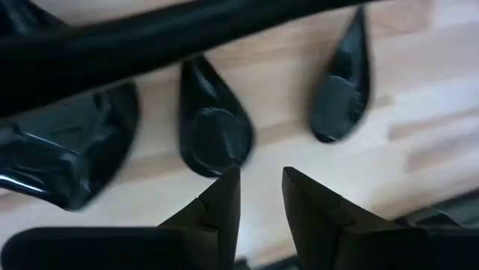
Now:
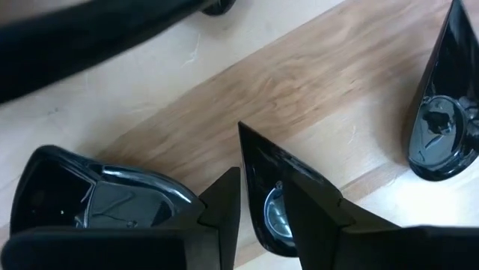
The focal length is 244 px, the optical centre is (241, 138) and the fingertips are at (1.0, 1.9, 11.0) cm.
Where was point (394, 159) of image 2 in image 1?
[300, 118]
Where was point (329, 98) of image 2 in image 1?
[267, 48]
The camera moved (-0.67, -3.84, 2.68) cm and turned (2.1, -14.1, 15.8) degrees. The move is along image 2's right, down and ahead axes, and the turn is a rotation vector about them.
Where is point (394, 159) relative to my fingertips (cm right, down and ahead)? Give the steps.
Same point in image 1: (300, 118)
Lens distortion: small
With the camera's turn undone = (300, 118) rotated by (-2.1, 14.1, -15.8) degrees = (360, 100)
Disparity in y = 100 - 159 = -59 px
Pixels from centre = 100 - 138 = -38 px
Depth = (focal length · move down - pixels from centre · move ahead) / disparity = (244 · (-3.84) - (-38) · 2.68) / (-59) = (-936.96 - (-101.84)) / (-59) = -835.12 / (-59) = 14.2 cm
Right of the camera ≈ 9.1 cm
Down from the camera ≈ 1.3 cm
Offset = (right, down, depth) - fingertips = (9.1, 1.3, 14.2) - (1.0, 1.9, 11.0) = (8.1, -0.6, 3.2) cm
Between the fingers? no
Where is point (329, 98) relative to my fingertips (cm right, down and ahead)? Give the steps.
Same point in image 1: (267, 48)
Lens distortion: small
With the camera's turn undone = (267, 48) rotated by (-2.1, 14.1, -15.8) degrees = (303, 42)
Disparity in y = 42 - 98 = -56 px
Pixels from centre = 42 - 138 = -96 px
Depth = (focal length · move down - pixels from centre · move ahead) / disparity = (244 · (-3.84) - (-96) · 2.68) / (-56) = (-936.96 - (-257.28)) / (-56) = -679.68 / (-56) = 12.1 cm
Right of the camera = (x - centre x) · depth / focal length = (329 - 241) · 12.1 / 244 = 4.4 cm
Down from the camera = (y - centre y) · depth / focal length = (98 - 138) · 12.1 / 244 = -2.0 cm
Offset = (right, down, depth) - fingertips = (4.4, -2.0, 12.1) - (1.0, 1.9, 11.0) = (3.4, -3.9, 1.1) cm
Between the fingers? no
